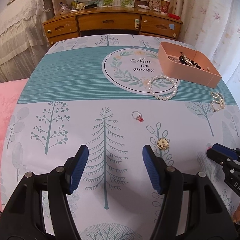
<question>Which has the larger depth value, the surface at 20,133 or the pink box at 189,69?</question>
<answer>the pink box at 189,69</answer>
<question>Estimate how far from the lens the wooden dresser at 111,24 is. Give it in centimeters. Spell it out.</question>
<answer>sixty-five centimetres</answer>
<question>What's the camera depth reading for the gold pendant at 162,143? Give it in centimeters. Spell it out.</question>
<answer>seventeen centimetres</answer>
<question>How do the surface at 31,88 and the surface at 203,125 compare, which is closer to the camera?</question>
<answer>the surface at 203,125</answer>
